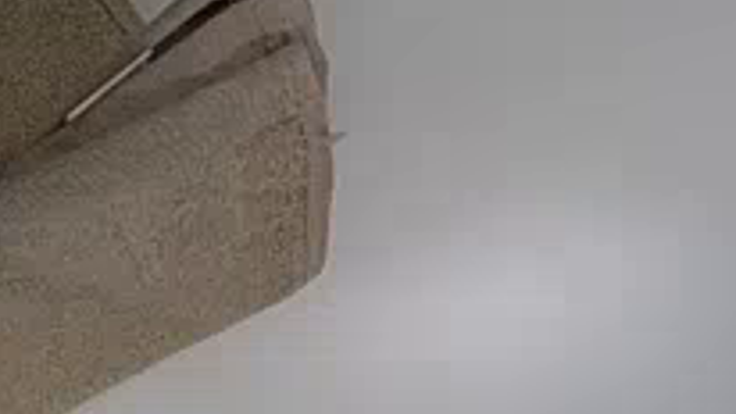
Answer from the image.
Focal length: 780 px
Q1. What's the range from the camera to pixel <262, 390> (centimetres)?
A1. 36.2 centimetres

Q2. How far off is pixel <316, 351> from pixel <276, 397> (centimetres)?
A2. 2.9 centimetres

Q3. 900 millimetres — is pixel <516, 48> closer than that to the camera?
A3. yes

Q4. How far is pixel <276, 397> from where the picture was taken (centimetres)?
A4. 36.7 centimetres

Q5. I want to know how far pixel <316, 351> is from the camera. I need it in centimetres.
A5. 36.8 centimetres

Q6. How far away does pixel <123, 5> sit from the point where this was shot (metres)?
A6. 0.278 metres

